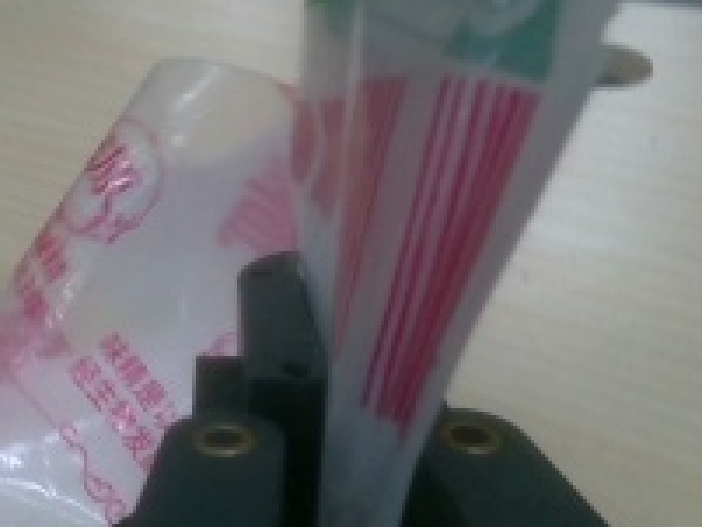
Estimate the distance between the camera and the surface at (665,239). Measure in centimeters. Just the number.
27.9

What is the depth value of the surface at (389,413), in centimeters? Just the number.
7.3

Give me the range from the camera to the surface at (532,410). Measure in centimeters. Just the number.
21.9

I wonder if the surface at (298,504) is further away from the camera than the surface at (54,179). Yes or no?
No

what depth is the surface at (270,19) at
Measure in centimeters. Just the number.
42.5

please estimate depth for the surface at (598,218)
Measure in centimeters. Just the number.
28.8

